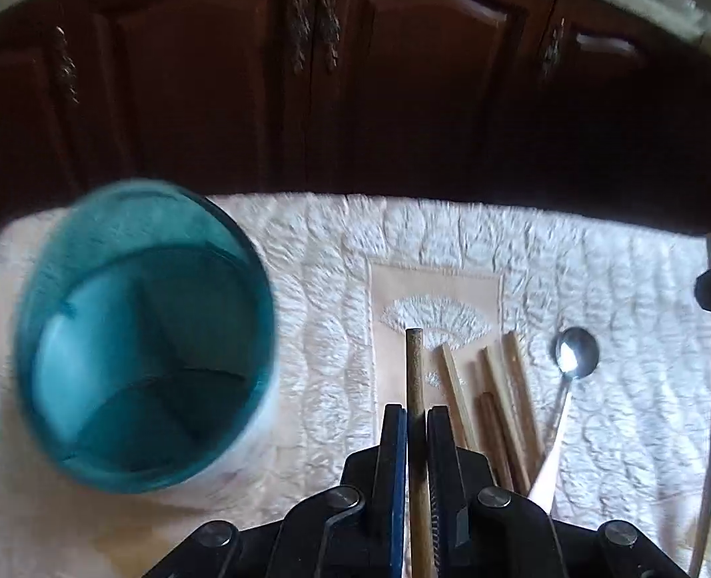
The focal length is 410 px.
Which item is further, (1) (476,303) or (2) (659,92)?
(2) (659,92)

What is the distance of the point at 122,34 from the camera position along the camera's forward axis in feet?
1.558

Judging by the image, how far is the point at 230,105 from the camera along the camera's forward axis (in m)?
0.628

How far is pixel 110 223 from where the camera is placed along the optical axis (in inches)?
6.47

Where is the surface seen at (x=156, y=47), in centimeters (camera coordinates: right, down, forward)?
(-32.5, -38.1, 51.2)

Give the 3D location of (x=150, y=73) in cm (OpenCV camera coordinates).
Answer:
(-34.4, -35.2, 54.2)

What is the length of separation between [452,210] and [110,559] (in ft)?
1.112

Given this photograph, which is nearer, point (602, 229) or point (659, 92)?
point (602, 229)

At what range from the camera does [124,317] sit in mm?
181

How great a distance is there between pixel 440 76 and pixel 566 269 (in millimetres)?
495

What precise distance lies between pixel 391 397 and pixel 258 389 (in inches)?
5.25

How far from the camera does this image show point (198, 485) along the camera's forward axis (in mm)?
132

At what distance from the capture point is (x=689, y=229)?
69.0cm

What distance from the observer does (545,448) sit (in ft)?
0.773

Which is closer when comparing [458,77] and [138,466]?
[138,466]

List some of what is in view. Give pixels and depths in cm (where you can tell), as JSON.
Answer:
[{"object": "quilted cloth", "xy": [312, 285], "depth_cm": 28.5}, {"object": "teal-lined cup", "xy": [142, 335], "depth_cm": 18.6}, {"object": "metal spoon", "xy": [576, 352], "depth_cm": 28.4}, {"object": "wooden chopstick", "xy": [419, 380]}, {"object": "loose chopsticks", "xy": [499, 393], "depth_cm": 25.9}]

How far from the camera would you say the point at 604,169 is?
82.7cm

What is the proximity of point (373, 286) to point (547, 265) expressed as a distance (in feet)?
0.454
